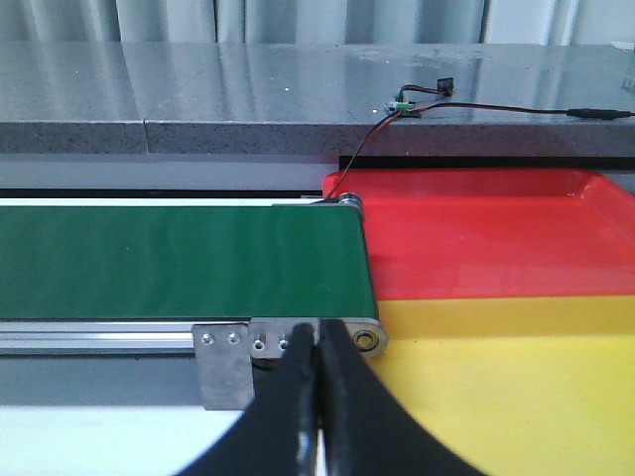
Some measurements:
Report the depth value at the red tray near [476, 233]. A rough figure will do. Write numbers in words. fifty-one centimetres
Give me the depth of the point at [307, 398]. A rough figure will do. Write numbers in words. eight centimetres
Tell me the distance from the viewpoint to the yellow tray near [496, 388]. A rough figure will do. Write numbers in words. thirty-three centimetres
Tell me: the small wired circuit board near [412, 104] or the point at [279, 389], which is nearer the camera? the point at [279, 389]
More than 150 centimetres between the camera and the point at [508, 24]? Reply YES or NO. NO
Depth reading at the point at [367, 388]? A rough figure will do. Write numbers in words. eight centimetres
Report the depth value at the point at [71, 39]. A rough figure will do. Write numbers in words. one hundred eleven centimetres
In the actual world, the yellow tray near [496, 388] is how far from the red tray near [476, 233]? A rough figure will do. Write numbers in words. twenty-one centimetres
